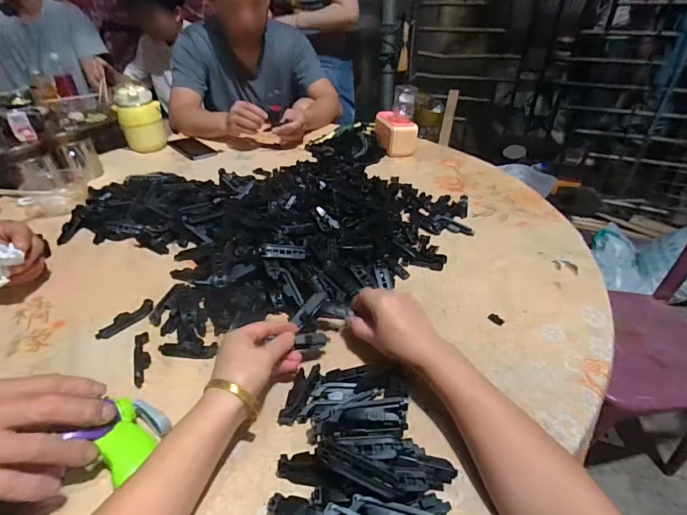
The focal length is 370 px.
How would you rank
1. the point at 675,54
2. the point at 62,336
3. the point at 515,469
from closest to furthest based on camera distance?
the point at 515,469 < the point at 62,336 < the point at 675,54

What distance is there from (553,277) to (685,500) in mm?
929

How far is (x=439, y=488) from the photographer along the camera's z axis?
0.34 m

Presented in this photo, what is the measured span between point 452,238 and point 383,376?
311mm

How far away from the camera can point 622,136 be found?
1.56 m

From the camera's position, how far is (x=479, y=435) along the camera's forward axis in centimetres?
34.0

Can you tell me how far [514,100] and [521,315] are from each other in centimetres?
175.7

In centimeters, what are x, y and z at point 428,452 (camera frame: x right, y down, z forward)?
(8.6, 19.6, 37.5)

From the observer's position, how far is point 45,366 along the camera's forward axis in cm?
44.1

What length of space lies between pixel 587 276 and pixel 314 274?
0.40 metres

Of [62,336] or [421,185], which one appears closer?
[62,336]

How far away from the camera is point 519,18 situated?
1667mm

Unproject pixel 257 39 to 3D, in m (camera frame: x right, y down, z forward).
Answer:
(-0.243, -0.613, 1.054)

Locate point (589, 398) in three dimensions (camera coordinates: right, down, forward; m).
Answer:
(0.266, 0.152, 0.405)

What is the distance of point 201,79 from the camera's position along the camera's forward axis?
1115 mm

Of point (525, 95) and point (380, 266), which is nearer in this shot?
point (380, 266)

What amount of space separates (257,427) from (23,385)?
8.06 inches

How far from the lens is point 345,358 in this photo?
452mm

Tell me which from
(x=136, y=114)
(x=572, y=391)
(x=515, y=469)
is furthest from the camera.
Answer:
(x=136, y=114)

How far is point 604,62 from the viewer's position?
66.11 inches

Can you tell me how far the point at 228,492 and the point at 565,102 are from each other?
2.40m

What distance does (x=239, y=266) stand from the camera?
20.83 inches

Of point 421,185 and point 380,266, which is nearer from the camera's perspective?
point 380,266
